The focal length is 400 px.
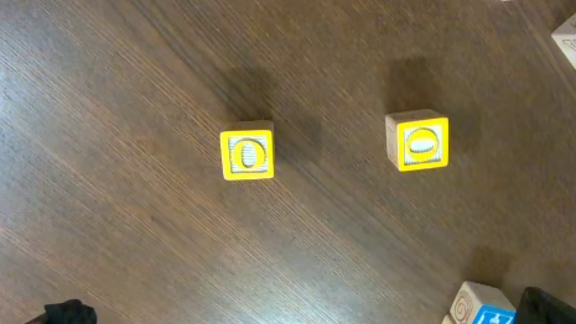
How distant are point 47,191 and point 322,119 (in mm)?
199

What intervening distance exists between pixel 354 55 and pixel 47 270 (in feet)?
0.900

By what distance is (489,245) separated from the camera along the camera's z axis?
30.2 cm

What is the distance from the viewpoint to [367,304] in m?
0.310

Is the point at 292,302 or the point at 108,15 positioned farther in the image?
the point at 292,302

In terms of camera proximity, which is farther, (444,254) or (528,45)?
(444,254)

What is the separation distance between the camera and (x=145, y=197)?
286 millimetres

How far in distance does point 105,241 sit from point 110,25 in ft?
0.497

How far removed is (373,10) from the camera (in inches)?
10.21

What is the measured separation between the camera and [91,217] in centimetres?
28.9

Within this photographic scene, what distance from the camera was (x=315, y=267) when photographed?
303 millimetres

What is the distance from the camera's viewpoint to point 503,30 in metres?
0.262

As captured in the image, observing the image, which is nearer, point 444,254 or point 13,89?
point 13,89

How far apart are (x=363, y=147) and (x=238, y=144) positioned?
0.300 ft

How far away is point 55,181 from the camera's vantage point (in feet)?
0.923

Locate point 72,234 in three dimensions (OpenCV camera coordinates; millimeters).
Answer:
(-158, 53, 293)

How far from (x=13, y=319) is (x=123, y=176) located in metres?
0.159

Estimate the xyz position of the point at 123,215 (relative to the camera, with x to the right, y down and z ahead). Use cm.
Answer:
(-11.9, 3.9, 29.0)

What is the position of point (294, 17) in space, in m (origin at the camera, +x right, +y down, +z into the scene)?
(0.004, -0.092, 0.260)

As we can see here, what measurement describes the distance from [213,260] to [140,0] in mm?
183

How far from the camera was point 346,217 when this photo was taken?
295mm
